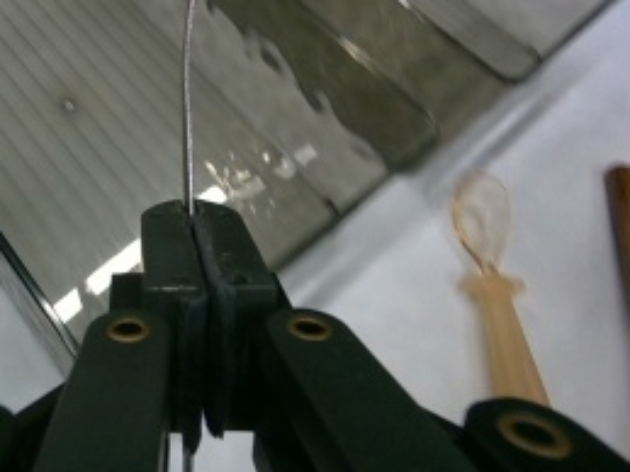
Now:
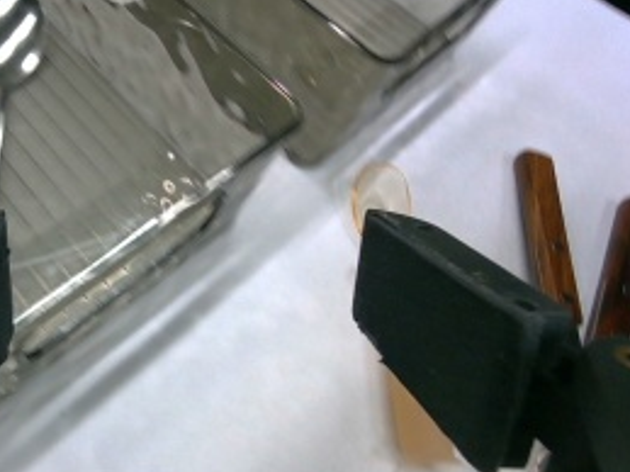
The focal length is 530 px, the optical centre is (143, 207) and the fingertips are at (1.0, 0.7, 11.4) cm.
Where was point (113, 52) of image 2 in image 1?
[226, 60]
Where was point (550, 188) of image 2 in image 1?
out of view
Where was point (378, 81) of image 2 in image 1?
[493, 97]
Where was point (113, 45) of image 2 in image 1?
[227, 53]
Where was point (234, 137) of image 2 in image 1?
[352, 146]
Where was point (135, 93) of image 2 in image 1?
[243, 99]
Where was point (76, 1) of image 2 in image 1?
[192, 10]
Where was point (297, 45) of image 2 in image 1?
[414, 60]
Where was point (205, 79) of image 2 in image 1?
[327, 92]
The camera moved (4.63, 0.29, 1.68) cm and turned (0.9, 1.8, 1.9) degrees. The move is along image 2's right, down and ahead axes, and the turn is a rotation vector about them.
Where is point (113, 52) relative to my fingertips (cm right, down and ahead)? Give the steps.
Match in image 1: (226, 60)
Lens distortion: small
Corrected for the turn = (226, 60) rotated by (-0.9, -1.8, -1.9) degrees = (204, 67)
Parallax in x = 204 - 113 = 91 px
Pixels from centre = 204 - 143 = 61 px
Depth = (focal length · move right - pixels from centre · move ahead) / parallax = (530 · 4.63 - 61 · 1.68) / 91 = (2453.9 - 102.48) / 91 = 2351.42 / 91 = 25.8 cm
Right of the camera = (x - centre x) · depth / focal length = (113 - 143) · 25.8 / 530 = -1.5 cm
Down from the camera = (y - centre y) · depth / focal length = (52 - 207) · 25.8 / 530 = -7.5 cm
From the fingertips = (right, down, depth) - fingertips = (-1.5, -7.5, 25.8) - (1.0, 0.7, 11.4) = (-2.5, -8.2, 14.4) cm
If I closed now, would that point be between the fingertips? no
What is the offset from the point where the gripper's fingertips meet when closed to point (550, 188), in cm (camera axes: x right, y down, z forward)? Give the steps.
Match in image 1: out of view, so can't triangulate
Depth ≈ 25.9 cm
Right of the camera ≈ 20.2 cm
Down from the camera ≈ -0.9 cm
From the fingertips = (right, down, depth) - fingertips = (20.2, -0.9, 25.9) - (1.0, 0.7, 11.4) = (19.2, -1.6, 14.5) cm
If I closed now, would that point be between the fingertips? no
